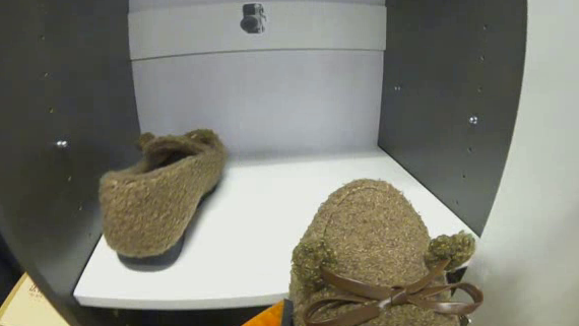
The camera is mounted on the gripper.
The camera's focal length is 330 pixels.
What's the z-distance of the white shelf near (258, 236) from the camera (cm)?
Estimated at 27.8 cm.

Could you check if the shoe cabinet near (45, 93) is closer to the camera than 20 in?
Yep

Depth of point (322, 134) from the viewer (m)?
It's roughly 0.464 m from the lens.

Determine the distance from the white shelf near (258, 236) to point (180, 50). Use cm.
Straight line: 27.6 cm.

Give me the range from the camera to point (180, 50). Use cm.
Close to 37.8 cm.

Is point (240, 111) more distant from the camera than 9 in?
Yep

